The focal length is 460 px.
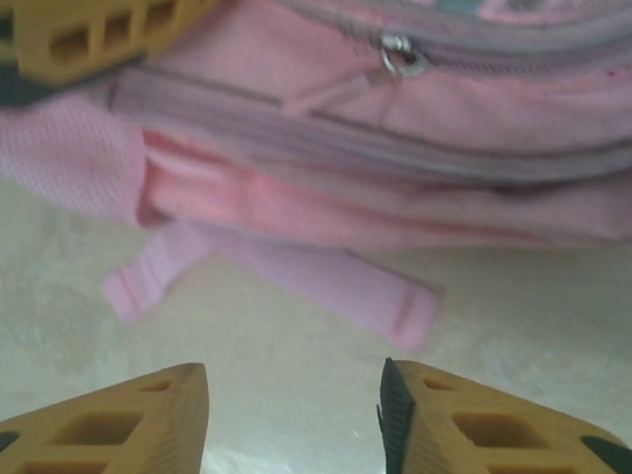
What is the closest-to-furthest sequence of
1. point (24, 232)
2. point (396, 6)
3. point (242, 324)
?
point (396, 6) < point (242, 324) < point (24, 232)

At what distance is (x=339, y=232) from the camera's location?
16.3 cm

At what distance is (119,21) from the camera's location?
10.1 cm

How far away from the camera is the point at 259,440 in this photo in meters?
0.195

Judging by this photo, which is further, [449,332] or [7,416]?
[7,416]

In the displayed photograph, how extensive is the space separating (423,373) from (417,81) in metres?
0.078

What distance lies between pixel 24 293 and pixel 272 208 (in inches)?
6.45

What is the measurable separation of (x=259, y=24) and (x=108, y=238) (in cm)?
14.8

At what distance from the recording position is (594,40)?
106 millimetres

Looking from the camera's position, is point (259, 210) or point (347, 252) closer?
point (259, 210)

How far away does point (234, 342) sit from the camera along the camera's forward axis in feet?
0.666

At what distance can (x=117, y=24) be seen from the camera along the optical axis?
0.336 feet

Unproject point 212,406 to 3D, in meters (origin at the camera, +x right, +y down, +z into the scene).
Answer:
(-0.046, 0.075, 0.202)

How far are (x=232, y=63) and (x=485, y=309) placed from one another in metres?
0.127

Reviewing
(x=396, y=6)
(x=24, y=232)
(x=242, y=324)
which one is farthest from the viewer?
(x=24, y=232)

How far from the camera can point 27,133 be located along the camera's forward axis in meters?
0.162

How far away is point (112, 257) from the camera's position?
226mm

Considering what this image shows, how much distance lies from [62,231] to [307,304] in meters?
0.141

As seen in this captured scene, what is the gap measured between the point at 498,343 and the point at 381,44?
11.8 centimetres

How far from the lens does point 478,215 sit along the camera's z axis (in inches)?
5.76

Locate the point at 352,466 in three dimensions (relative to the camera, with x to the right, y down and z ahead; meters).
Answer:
(0.014, 0.090, 0.184)

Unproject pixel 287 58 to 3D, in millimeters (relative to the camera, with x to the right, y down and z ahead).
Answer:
(-8, -51, 128)

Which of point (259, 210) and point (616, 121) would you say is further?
point (259, 210)
